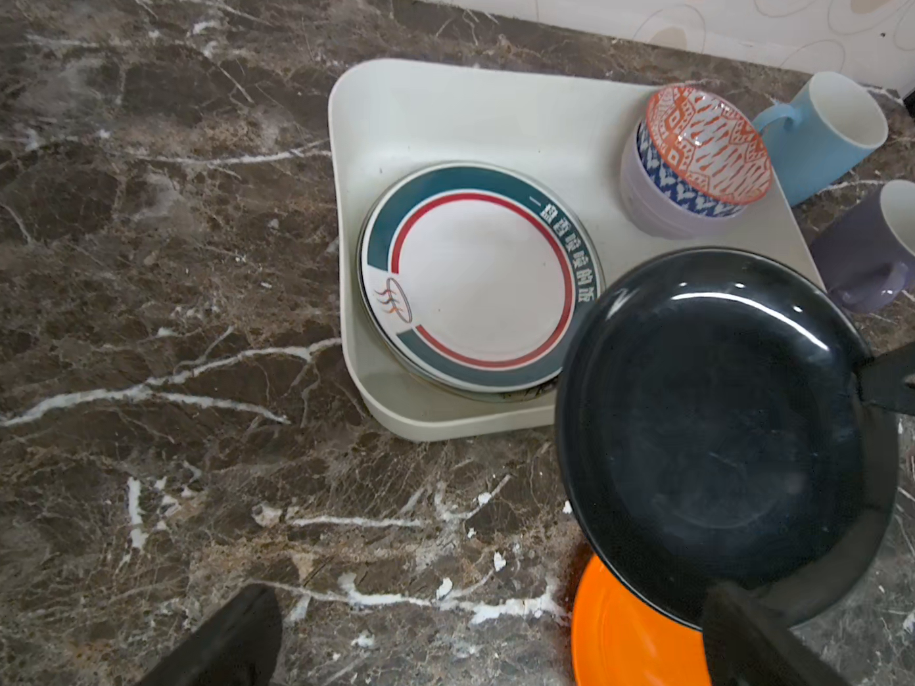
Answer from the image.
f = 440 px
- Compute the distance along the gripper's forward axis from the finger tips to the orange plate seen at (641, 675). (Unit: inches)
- The orange plate seen at (641, 675): 4.4 inches.
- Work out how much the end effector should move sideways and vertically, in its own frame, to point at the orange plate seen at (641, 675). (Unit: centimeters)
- Go 10.2 centimeters right and 21.5 centimeters down.
